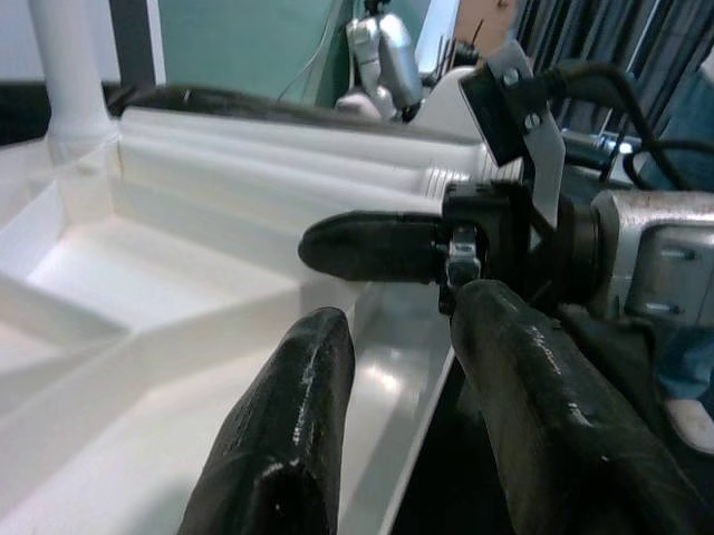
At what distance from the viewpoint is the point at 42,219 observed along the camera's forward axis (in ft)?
0.847

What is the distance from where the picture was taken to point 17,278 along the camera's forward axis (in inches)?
8.78

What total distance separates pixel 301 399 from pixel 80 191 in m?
0.290

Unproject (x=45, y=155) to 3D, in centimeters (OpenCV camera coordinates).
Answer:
(-22.2, -7.9, 31.3)

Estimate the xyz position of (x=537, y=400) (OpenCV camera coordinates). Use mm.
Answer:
(24, 19, 63)

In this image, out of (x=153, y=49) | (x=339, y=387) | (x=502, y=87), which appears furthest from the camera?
(x=153, y=49)

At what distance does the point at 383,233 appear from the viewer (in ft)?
0.643

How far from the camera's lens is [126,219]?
0.972 ft

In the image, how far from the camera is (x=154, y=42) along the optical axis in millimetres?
789

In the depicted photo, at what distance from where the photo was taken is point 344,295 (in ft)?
0.743

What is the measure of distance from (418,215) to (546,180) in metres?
0.052

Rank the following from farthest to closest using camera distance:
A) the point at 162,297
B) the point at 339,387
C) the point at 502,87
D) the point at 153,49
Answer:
1. the point at 153,49
2. the point at 162,297
3. the point at 502,87
4. the point at 339,387

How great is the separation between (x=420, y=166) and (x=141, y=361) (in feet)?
0.803

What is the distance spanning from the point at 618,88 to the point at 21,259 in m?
0.296

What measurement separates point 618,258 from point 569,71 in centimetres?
7.4

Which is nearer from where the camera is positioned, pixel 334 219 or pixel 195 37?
pixel 334 219

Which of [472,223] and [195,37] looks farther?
[195,37]

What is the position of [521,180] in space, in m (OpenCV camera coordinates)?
(0.066, -0.037, 0.187)

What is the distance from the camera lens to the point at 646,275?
0.177 meters

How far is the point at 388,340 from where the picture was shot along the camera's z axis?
230mm

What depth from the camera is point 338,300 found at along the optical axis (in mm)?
227

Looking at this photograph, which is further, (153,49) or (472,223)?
(153,49)

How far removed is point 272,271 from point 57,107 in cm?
21.4
